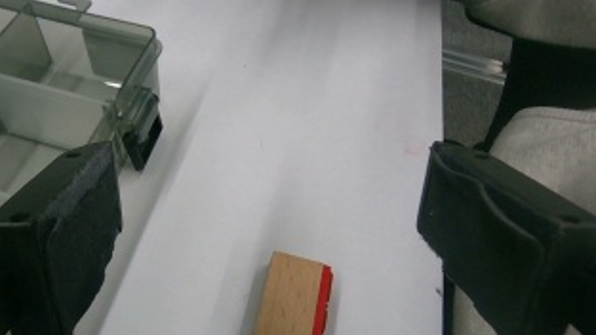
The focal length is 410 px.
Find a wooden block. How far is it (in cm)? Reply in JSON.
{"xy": [292, 305], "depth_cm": 15.3}
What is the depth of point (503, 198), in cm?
7.7
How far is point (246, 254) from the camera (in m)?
0.179
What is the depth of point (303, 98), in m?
0.232
